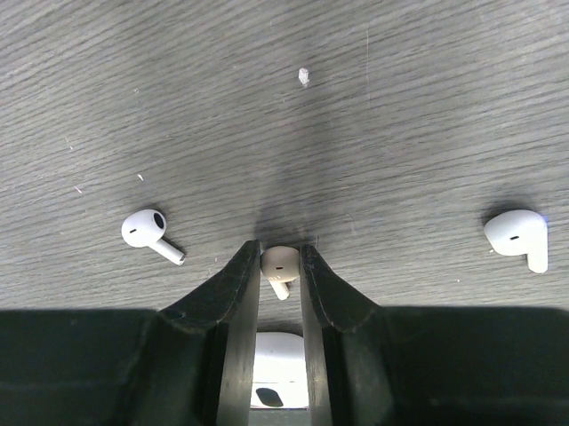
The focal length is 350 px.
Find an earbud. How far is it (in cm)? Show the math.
Position in the image: (516, 232)
Edge pixels: (490, 241), (547, 241)
Size in pixels = 547 - 490 = 57 px
True size ≈ 1.9 cm
Distance = focal length × true size / size in pixels = 350 × 1.9 / 57 = 11.7 cm
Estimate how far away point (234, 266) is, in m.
0.11
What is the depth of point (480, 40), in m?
0.10
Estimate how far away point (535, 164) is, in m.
0.11
